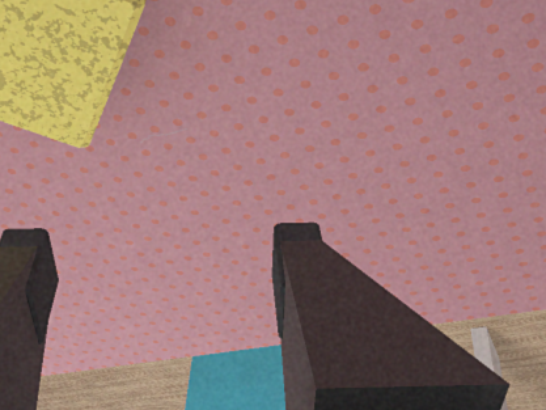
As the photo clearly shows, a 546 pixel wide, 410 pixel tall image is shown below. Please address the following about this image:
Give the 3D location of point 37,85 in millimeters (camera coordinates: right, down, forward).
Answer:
(-61, -31, 170)

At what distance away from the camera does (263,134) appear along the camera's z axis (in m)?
0.214

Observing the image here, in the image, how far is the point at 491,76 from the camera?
7.56 inches

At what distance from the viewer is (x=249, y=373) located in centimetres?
148.7

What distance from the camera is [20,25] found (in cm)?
15.5

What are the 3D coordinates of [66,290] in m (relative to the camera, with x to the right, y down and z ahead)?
(-0.093, 0.038, 0.299)

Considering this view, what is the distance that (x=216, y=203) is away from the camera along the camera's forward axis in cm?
24.3

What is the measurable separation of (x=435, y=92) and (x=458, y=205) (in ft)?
0.175

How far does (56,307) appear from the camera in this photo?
31.2 centimetres

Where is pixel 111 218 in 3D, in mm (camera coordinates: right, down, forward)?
(-61, 5, 254)

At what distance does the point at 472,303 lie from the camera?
286 mm

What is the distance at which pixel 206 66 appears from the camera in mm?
193

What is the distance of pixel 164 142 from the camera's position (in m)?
0.219
